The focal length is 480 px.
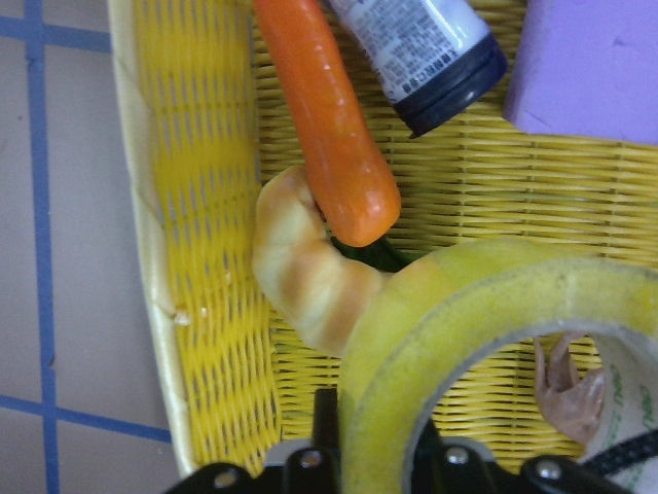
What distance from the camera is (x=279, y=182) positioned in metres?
0.23

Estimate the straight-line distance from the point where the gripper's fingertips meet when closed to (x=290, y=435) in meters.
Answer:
0.16

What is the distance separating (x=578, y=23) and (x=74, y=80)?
24.2 cm

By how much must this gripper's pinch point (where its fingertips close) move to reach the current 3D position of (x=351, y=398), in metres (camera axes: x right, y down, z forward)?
(-0.007, -0.018, -0.034)

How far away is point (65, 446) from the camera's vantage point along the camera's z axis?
33.6 cm

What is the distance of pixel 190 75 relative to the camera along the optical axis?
206mm

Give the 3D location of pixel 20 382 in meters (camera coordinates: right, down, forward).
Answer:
(-0.212, 0.092, 0.324)

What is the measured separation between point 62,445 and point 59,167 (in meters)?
0.20

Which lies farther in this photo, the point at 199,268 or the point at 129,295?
the point at 129,295

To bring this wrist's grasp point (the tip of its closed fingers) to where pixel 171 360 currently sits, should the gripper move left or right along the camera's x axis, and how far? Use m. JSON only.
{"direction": "left", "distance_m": 0.088}

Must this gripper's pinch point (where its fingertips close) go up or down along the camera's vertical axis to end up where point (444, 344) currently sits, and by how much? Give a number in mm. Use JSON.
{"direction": "up", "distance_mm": 34}

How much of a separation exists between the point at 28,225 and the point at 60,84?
88 millimetres

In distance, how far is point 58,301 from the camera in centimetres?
30.0

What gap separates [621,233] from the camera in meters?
0.24

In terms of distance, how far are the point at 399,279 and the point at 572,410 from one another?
0.17 meters

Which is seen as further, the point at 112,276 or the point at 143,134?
the point at 112,276

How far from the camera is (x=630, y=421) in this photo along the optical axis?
16.0 centimetres

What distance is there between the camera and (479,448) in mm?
120

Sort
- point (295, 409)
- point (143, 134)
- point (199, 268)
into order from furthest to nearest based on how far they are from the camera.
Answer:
point (295, 409), point (199, 268), point (143, 134)

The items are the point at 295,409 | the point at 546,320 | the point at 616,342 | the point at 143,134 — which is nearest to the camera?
the point at 546,320

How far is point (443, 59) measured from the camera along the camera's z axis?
18.3 centimetres

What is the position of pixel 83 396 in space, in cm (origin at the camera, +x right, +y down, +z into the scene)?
(-16.6, 10.1, 32.1)

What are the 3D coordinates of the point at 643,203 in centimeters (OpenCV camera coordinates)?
(15.4, -2.2, 23.6)

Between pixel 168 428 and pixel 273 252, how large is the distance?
171mm

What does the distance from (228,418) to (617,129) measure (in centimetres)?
23.1

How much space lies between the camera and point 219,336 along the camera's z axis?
0.817 feet

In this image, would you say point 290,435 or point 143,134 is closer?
point 143,134
